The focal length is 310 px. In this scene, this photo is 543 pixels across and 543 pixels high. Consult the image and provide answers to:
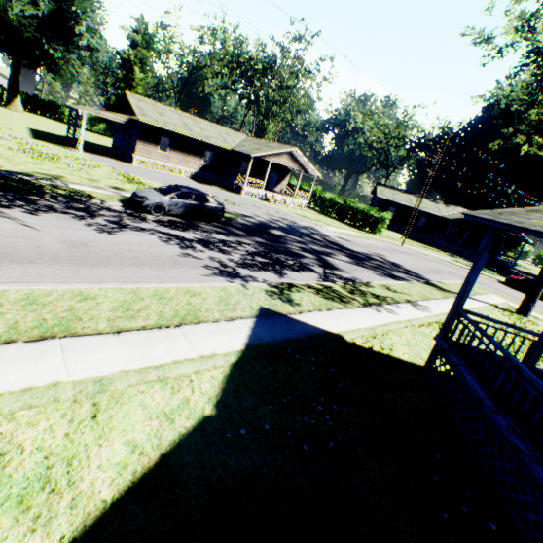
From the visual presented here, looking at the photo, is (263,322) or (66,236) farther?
(66,236)

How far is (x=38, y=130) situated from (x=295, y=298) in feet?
129

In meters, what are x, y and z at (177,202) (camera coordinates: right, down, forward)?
(-4.87, -3.62, 16.22)

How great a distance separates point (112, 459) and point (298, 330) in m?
5.44

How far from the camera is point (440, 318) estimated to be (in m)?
13.8

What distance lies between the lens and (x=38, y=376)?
4.99 meters

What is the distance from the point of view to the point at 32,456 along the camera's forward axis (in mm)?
4019

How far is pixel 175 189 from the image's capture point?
54.1 feet

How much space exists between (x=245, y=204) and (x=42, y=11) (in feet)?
137

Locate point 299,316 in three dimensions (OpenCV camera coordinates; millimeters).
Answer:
(874, 1370, 9652)

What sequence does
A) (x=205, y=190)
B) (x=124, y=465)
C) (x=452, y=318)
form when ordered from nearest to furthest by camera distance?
(x=124, y=465) → (x=452, y=318) → (x=205, y=190)

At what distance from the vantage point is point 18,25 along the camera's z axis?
39.3m

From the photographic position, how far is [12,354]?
522 cm

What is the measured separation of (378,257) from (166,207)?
15658 millimetres

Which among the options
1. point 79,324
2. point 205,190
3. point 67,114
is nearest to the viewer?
point 79,324

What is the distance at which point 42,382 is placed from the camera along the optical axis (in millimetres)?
4901

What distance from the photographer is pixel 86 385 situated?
5.09 meters

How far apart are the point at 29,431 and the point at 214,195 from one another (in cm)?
2614

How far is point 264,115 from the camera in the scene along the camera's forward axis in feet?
220

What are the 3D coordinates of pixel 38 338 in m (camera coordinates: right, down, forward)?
(-4.14, 1.17, 5.71)

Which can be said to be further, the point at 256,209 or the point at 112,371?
the point at 256,209

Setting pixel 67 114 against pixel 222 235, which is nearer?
pixel 222 235

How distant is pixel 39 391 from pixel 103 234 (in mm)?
7977
